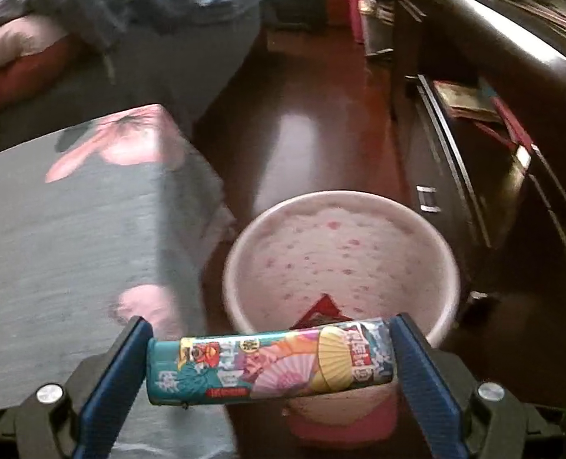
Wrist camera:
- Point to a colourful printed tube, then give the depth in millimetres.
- (x=271, y=365), 103 millimeters
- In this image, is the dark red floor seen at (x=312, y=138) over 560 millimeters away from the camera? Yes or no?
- Yes
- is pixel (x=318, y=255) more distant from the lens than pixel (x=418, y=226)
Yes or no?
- Yes
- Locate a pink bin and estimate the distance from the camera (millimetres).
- (x=338, y=268), 477 millimeters
